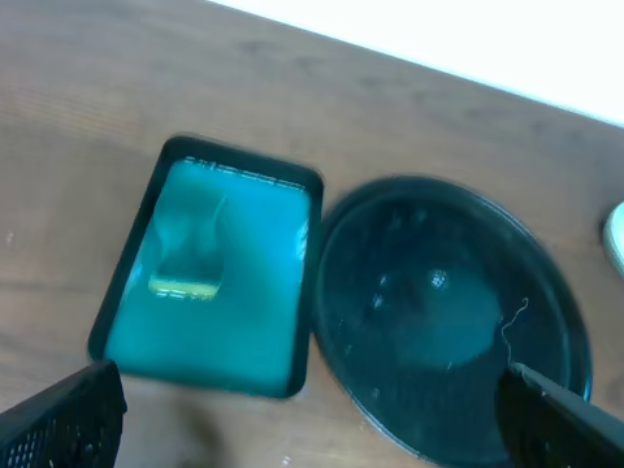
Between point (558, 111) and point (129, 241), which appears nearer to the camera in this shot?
point (129, 241)

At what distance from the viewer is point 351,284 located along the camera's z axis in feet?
1.598

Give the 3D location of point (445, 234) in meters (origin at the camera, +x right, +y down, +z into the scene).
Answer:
(0.177, 0.001, 0.564)

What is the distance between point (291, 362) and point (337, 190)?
0.240 m

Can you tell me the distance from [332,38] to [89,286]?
1.883ft

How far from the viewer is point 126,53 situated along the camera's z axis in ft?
1.928

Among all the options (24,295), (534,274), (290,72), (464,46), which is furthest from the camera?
(464,46)

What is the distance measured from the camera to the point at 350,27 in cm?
72.6

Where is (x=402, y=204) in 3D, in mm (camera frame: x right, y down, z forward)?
(121, -39, 570)

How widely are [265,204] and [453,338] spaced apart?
0.269 m

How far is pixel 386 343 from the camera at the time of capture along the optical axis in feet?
1.515

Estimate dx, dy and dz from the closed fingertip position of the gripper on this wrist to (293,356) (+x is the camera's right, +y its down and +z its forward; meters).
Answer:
(-0.017, 0.088, 0.323)

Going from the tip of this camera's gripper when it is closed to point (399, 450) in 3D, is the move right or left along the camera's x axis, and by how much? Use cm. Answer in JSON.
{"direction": "right", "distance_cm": 8.8}

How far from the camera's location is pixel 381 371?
0.444 metres

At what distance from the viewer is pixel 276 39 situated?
0.693 metres

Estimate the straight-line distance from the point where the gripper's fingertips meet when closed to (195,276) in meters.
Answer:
0.336

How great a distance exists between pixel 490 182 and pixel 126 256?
527 mm

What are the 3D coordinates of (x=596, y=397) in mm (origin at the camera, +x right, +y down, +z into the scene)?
(340, 196, 502)

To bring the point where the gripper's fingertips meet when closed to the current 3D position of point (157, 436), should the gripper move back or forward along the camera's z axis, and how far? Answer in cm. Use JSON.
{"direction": "forward", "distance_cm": 26.6}

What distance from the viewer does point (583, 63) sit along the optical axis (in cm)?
75.3

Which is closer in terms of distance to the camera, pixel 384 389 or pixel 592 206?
pixel 384 389

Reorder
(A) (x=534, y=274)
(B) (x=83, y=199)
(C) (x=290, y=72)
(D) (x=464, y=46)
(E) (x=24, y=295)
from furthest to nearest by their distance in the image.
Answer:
(D) (x=464, y=46), (C) (x=290, y=72), (A) (x=534, y=274), (B) (x=83, y=199), (E) (x=24, y=295)

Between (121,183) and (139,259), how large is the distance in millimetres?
103

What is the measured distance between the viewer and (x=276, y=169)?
1.687ft

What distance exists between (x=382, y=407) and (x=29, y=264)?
0.374m

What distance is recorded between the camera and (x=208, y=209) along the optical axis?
1.539 ft

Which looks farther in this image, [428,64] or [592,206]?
[428,64]
